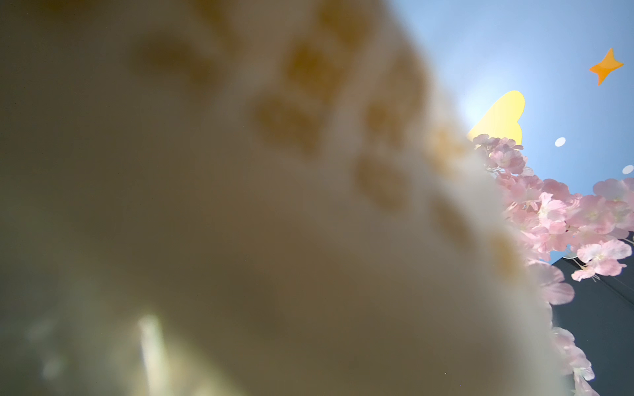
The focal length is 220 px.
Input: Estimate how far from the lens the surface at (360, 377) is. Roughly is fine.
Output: about 0.06 m
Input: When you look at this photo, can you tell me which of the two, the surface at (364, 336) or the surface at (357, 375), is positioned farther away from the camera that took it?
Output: the surface at (364, 336)
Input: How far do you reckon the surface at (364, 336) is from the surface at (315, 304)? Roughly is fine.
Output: about 0.02 m
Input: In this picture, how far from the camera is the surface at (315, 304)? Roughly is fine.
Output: about 0.08 m
